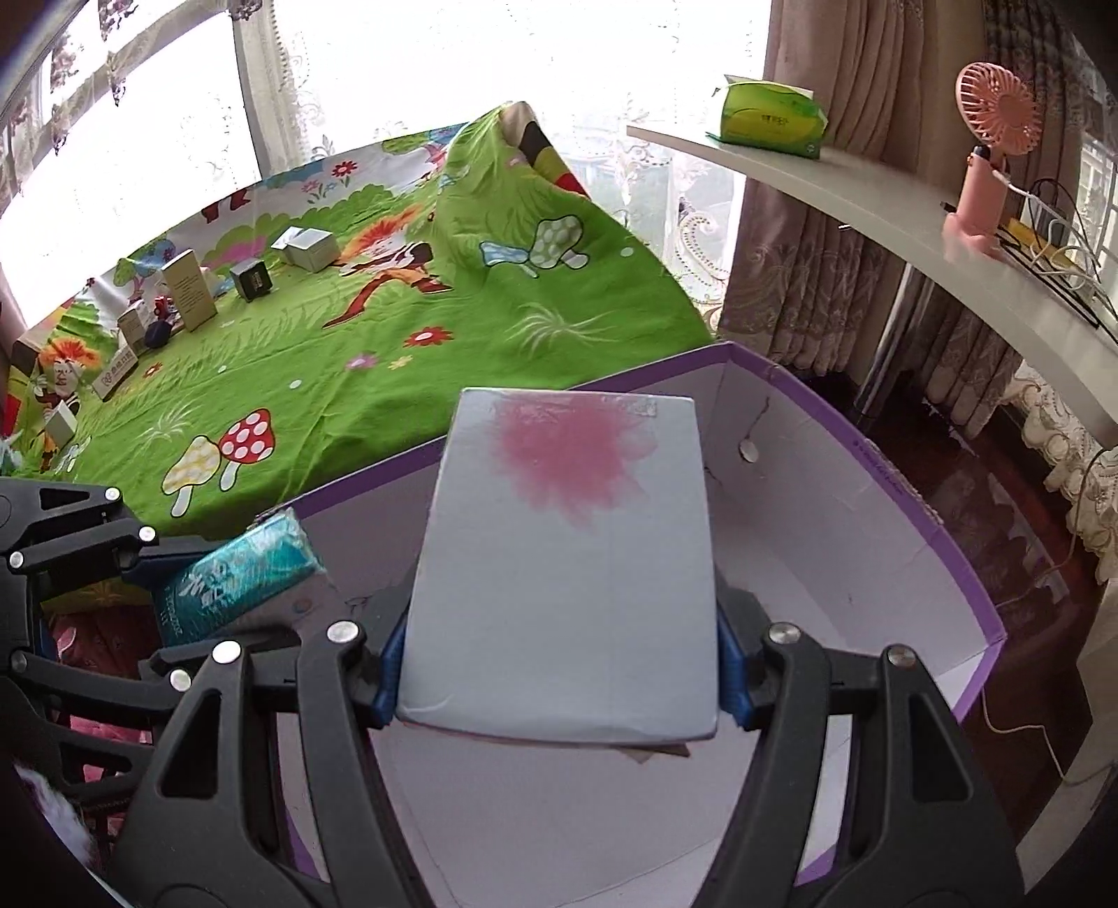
- From the camera's view, a person staring at the tissue pack hears 'look at the pink blotch'. Which way do they turn, left or right?
= left
- With focus locked on the pink blotch, does the tissue pack sit in front of the focus or behind the focus?
= behind the focus
- Pick the item nearer the photo's right edge: the tissue pack or the pink blotch?
= the tissue pack
- Rebuilding this photo as paper cutout layers, should the pink blotch be placed behind the tissue pack?
= no
